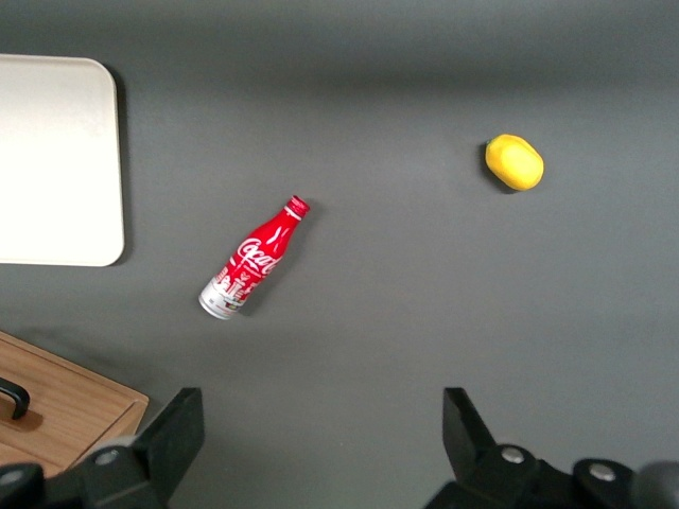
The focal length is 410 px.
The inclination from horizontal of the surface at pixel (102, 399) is 88 degrees.
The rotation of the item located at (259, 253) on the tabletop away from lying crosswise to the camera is 50 degrees.
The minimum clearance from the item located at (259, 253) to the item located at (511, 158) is 23.6 centimetres.
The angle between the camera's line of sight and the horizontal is 80 degrees.
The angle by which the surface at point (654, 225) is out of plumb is 90 degrees.
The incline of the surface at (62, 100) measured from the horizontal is 0 degrees.
